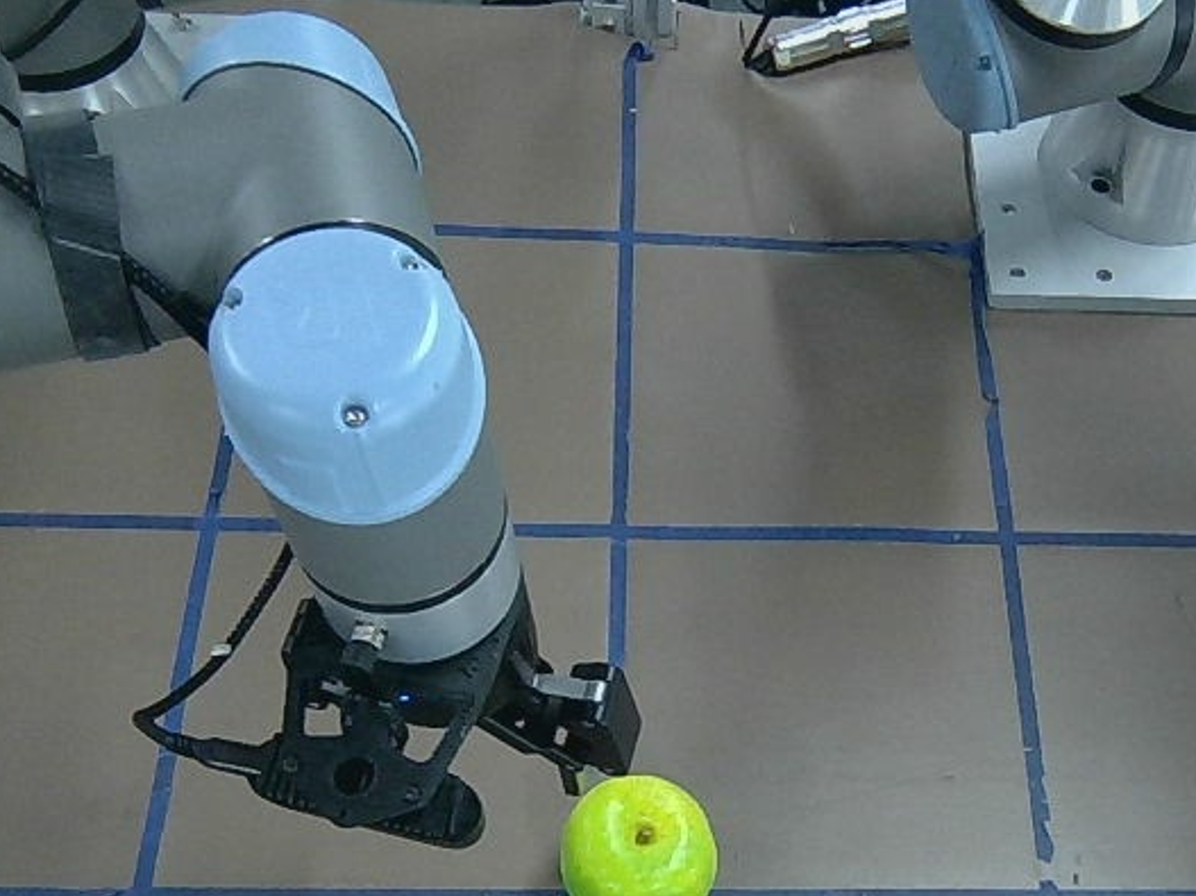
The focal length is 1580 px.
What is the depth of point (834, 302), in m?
1.074
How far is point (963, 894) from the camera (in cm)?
86.3
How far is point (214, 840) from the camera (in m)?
0.861
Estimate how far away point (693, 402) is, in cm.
102.6
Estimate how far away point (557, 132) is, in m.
1.144
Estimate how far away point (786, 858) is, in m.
0.870
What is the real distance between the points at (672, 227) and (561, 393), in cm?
16.6
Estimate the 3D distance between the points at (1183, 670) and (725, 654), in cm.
27.3
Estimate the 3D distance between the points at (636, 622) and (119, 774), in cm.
30.2
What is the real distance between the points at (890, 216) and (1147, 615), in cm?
35.0
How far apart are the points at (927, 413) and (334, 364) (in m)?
0.618
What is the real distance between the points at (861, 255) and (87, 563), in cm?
54.4
